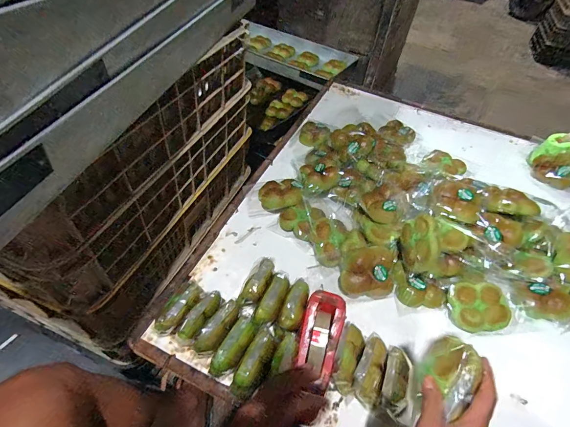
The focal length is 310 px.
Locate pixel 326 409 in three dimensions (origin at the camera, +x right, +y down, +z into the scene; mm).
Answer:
(72, 346, 553)

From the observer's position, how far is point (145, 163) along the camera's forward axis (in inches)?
19.04

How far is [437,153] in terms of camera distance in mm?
1018

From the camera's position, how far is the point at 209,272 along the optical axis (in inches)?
27.89

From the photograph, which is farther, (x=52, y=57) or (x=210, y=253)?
(x=210, y=253)

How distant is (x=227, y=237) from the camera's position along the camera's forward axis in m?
0.772

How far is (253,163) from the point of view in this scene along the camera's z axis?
48.43 inches

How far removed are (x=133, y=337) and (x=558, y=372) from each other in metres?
0.832

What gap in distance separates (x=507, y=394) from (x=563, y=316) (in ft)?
0.761

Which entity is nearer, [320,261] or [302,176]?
[320,261]

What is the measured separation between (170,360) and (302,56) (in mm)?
1561

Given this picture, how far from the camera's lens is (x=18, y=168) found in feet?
0.841

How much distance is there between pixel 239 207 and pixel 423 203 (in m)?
0.452

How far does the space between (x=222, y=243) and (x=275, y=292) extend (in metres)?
0.233

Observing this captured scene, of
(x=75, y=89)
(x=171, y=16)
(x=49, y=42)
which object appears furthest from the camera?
(x=171, y=16)

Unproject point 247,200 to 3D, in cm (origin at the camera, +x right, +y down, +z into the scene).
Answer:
(-10.0, -3.6, 84.0)

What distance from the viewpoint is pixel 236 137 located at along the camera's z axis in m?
0.787

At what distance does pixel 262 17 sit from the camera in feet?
6.665

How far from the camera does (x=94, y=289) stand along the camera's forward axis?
49.4cm

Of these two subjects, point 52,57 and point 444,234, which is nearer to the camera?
point 52,57

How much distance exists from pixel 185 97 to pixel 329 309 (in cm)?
44.6

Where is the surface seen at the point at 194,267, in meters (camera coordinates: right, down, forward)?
(-0.204, 0.122, 0.712)

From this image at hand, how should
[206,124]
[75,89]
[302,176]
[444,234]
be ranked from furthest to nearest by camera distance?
[302,176] → [444,234] → [206,124] → [75,89]
